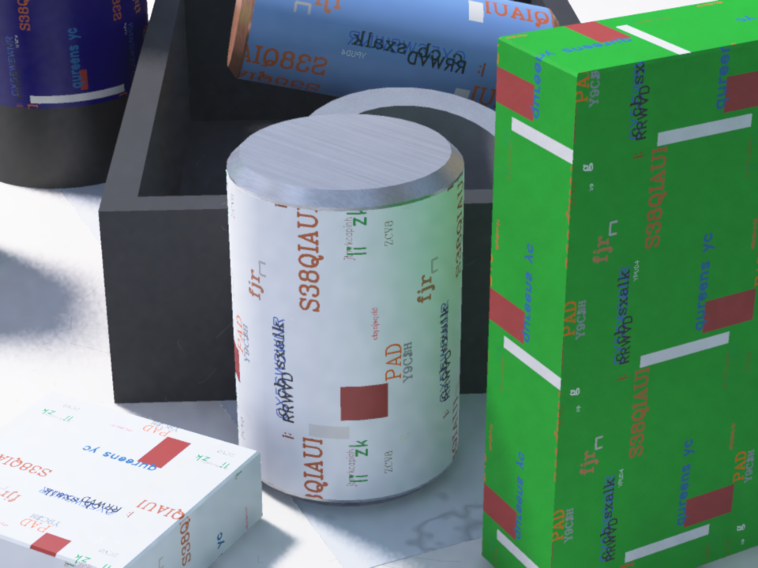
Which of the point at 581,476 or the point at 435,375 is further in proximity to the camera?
the point at 435,375

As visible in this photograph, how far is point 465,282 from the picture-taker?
0.565 m

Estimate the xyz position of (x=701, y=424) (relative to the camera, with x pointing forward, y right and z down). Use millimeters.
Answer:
(464, 93, 41)

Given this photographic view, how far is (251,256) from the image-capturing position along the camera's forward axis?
49.1cm

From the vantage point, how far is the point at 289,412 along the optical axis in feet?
1.654

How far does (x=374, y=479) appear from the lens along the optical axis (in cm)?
51.1

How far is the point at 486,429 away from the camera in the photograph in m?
0.474

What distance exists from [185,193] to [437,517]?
0.284 metres

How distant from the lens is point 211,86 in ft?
2.721

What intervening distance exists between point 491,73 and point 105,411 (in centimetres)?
23.3

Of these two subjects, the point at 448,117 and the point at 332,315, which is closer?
the point at 332,315

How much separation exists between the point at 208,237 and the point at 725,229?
0.191 m

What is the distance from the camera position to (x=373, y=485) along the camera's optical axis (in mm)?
512

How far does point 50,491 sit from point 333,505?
9.2 centimetres

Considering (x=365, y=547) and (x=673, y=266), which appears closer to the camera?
(x=673, y=266)

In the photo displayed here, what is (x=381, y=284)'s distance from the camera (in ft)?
1.581

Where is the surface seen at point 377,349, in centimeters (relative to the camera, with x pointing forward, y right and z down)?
(49.1, -0.1, 2.0)
